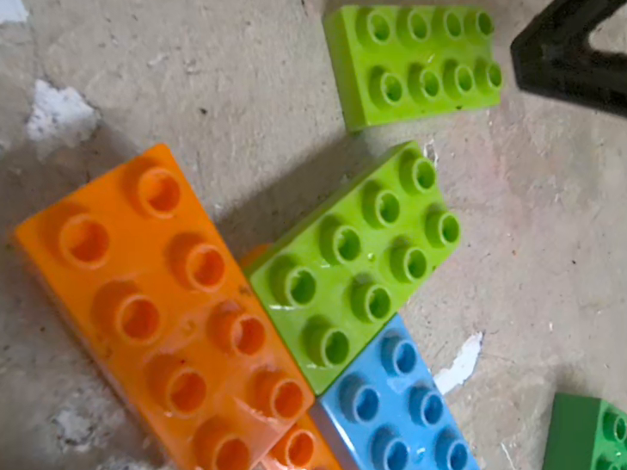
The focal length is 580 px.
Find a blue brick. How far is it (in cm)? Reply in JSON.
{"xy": [383, 418], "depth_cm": 14.8}
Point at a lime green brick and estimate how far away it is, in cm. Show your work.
Pixel: (342, 271)
Edges: (320, 208), (397, 310)
Size in pixels = sqrt((397 - 320)^2 + (310 - 208)^2) = 128 px
Actual size ≈ 3.1 cm
Depth = focal length * actual size / size in pixels = 580 * 3.1 / 128 = 14.0 cm
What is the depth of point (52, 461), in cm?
11.8
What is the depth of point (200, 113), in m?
0.142
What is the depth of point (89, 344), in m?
0.107
